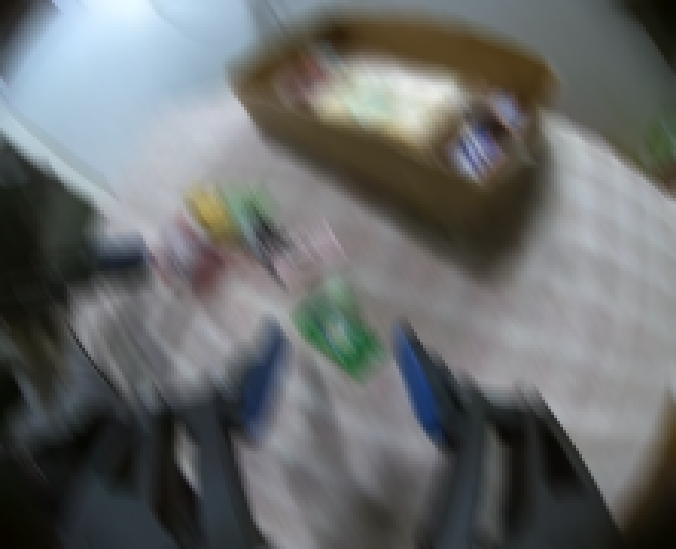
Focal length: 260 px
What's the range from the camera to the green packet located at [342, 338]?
0.143m.
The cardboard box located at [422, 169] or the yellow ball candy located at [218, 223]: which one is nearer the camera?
The cardboard box.
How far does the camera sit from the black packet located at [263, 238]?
0.176m.
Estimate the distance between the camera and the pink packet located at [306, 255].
0.166m.
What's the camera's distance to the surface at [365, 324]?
0.145m.
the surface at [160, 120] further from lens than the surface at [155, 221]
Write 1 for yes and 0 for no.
1
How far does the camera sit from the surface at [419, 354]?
0.093m.
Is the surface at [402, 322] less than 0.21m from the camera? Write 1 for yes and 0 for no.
1
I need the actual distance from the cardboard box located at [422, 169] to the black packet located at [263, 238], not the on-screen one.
0.116m.
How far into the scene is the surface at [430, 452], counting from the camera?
0.108m.
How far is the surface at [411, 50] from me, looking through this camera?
0.192m.
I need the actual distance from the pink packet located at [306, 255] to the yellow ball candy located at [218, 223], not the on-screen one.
0.079m.
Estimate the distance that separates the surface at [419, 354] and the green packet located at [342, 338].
0.058m.
